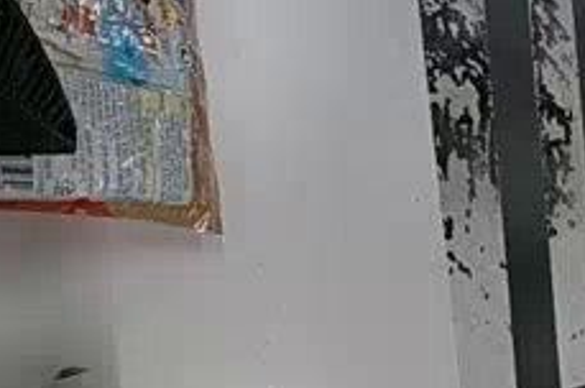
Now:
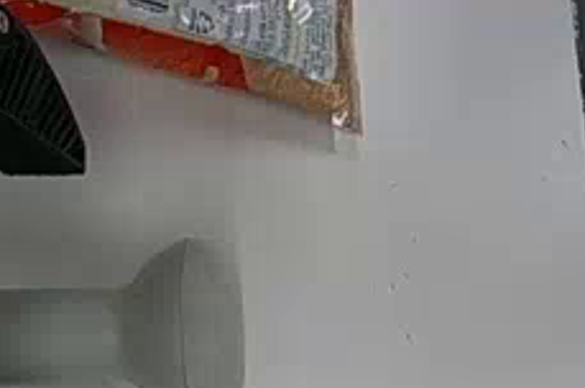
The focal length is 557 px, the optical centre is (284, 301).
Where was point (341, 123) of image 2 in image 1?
[203, 230]
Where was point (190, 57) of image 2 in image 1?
[59, 207]
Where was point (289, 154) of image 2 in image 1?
[160, 257]
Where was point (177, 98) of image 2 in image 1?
[54, 226]
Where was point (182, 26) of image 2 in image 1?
[47, 193]
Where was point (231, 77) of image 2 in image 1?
[97, 213]
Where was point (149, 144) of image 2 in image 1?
[30, 272]
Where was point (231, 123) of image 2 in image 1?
[104, 240]
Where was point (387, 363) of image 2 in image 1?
out of view
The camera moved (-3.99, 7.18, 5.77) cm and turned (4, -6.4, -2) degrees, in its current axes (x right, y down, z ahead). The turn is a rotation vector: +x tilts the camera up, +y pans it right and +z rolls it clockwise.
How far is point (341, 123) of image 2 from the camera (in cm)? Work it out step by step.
Match in image 1: (203, 230)
Lens distortion: small
With the camera's turn undone = (203, 230) rotated by (-4, 6.4, 2) degrees = (268, 268)
Disparity in y = 268 − 123 = 145 px
Pixels from centre = 268 − 301 = -33 px
Depth = (focal length × move down − pixels from centre × move ahead) ÷ disparity = (557 × 7.18 − (-33) × 5.77) ÷ 145 = (3999.26 − (-190.41)) ÷ 145 = 4189.67 ÷ 145 = 28.9 cm
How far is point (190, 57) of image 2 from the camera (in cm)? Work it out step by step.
Match in image 1: (59, 207)
Lens distortion: small
With the camera's turn undone = (59, 207) rotated by (-4, 6.4, 2) degrees = (133, 243)
Disparity in y = 243 − 57 = 186 px
Pixels from centre = 243 − 301 = -58 px
Depth = (focal length × move down − pixels from centre × move ahead) ÷ disparity = (557 × 7.18 − (-58) × 5.77) ÷ 186 = (3999.26 − (-334.66)) ÷ 186 = 4333.92 ÷ 186 = 23.3 cm
